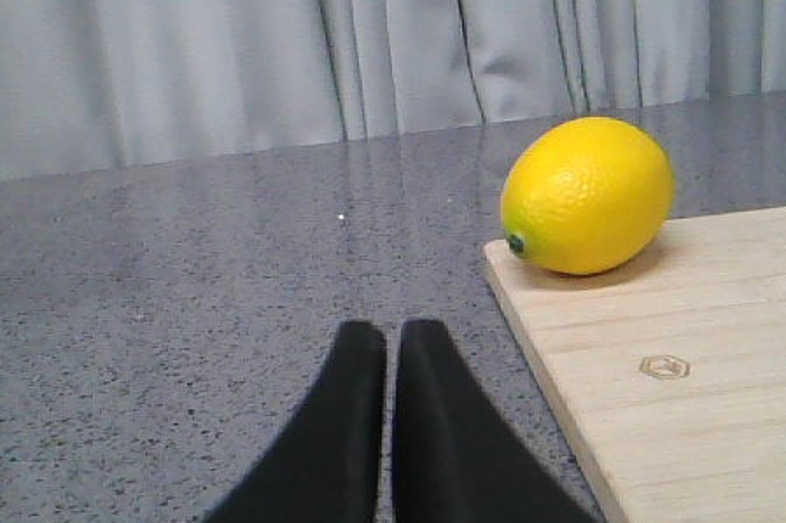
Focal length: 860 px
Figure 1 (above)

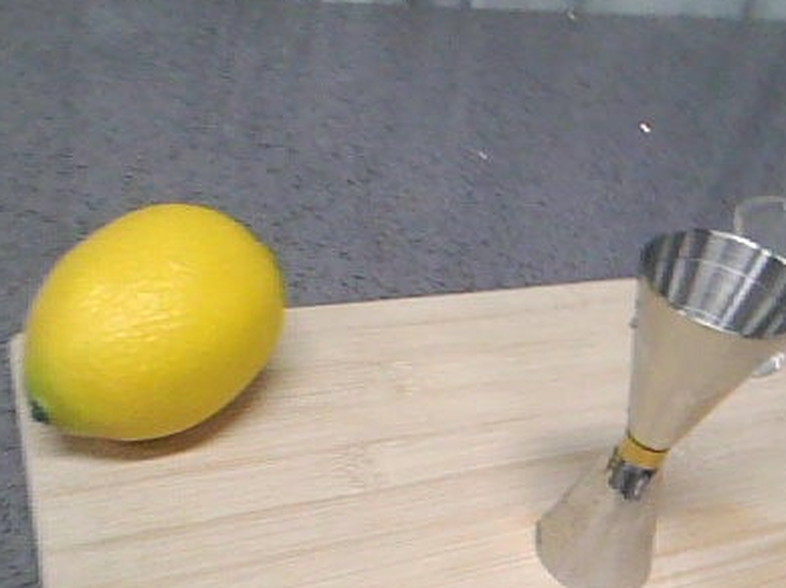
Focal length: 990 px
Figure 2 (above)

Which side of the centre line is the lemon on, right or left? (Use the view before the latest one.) right
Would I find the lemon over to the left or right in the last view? left
